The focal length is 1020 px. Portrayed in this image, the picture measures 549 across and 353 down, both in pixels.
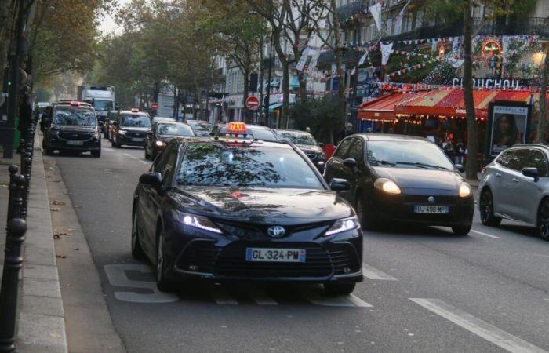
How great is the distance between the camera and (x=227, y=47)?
2707 inches

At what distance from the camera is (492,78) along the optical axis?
45.5 meters

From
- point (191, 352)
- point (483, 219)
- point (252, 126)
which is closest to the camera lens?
point (191, 352)

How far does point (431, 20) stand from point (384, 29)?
23.8 ft

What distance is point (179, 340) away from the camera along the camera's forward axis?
7.04 m

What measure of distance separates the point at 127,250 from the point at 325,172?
7.03 m

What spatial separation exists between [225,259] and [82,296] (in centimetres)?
139

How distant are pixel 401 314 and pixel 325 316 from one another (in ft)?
2.26

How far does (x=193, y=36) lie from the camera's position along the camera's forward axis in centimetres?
7281

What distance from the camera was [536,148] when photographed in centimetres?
1728

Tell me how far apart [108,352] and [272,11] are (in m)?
45.4

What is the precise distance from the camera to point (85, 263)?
1075 cm

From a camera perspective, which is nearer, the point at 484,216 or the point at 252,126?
the point at 484,216

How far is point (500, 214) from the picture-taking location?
17688mm

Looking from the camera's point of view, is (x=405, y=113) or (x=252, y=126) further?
(x=405, y=113)

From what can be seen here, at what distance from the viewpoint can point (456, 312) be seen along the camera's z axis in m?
8.52

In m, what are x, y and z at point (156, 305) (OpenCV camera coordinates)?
(-0.97, 1.06, 8.35)

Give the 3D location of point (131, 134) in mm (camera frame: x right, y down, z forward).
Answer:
(-6692, -1962, 47562)

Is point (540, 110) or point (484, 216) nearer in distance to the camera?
point (484, 216)

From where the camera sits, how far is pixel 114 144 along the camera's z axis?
4897 cm

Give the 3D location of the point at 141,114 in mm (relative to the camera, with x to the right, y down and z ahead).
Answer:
(-6387, -2996, 48875)

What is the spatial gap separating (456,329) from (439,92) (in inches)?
1584

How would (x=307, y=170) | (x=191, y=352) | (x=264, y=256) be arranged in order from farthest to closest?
(x=307, y=170) > (x=264, y=256) > (x=191, y=352)
